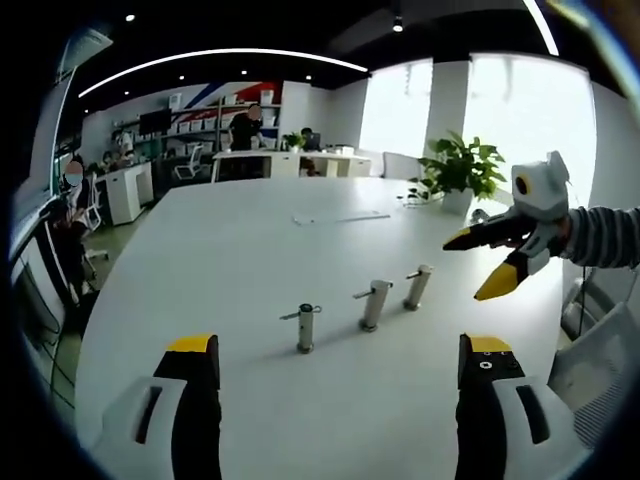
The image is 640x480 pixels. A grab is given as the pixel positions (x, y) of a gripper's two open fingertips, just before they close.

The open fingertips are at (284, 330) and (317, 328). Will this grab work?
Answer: No

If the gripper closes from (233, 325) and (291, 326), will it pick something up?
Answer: No

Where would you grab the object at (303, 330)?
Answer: [[293, 320], [314, 342]]

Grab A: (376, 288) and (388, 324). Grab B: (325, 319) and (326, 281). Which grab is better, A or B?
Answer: A

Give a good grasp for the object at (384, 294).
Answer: [[359, 300], [384, 315]]

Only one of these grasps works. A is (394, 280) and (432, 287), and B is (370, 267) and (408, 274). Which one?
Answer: A

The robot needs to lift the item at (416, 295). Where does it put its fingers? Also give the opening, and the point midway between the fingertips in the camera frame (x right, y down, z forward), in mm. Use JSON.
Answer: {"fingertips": [[401, 276], [434, 295]], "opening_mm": 56, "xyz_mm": [117, 57, 275]}

